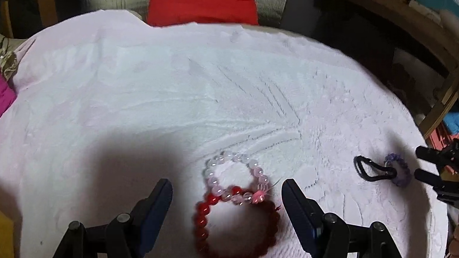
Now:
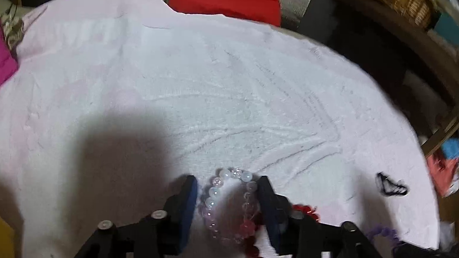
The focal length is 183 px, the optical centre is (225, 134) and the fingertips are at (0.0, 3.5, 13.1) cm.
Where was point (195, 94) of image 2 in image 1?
[152, 102]
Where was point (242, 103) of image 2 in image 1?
[192, 103]
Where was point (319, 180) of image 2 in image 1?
[268, 168]
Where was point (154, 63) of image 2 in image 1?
[122, 80]
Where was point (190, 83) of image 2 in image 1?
[151, 92]
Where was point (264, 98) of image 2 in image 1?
[216, 95]
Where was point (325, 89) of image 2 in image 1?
[293, 77]
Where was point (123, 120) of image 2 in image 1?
[94, 130]
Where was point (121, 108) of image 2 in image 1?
[92, 121]
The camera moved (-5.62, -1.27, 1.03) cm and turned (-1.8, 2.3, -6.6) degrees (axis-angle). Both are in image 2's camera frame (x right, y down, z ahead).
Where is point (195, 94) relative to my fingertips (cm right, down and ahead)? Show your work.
Match in image 1: (152, 102)
Lens distortion: too large to triangulate
Depth ≈ 18.0 cm
Right of the camera = (x - centre x) * depth / focal length = (195 - 225) * 18.0 / 183 = -3.0 cm
Down from the camera = (y - centre y) * depth / focal length = (94 - 134) * 18.0 / 183 = -3.9 cm
Offset = (right, down, depth) - fingertips = (-3.0, -3.9, 18.0) - (0.0, 3.5, 13.1) = (-3.0, -7.4, 4.9) cm
Would the fingertips close on that exact spot? no
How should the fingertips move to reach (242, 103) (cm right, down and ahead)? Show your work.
Match in image 1: (192, 103)
Lens distortion: small
Corrected for the turn = (192, 103) rotated by (1.8, -2.3, 6.6) degrees = (188, 93)
Shift in x = 188 - 242 = -54 px
Pixels from centre = 188 - 225 = -37 px
Depth = (focal length * move right - pixels from centre * move ahead) / shift = (183 * (-5.62) - (-37) * 1.03) / (-54) = (-1028.46 - (-38.11)) / (-54) = -990.35 / (-54) = 18.3 cm
Right of the camera = (x - centre x) * depth / focal length = (242 - 225) * 18.3 / 183 = 1.7 cm
Down from the camera = (y - centre y) * depth / focal length = (103 - 134) * 18.3 / 183 = -3.1 cm
Offset = (right, down, depth) - fingertips = (1.7, -3.1, 18.3) - (0.0, 3.5, 13.1) = (1.7, -6.6, 5.2) cm
Would the fingertips close on that exact spot? no
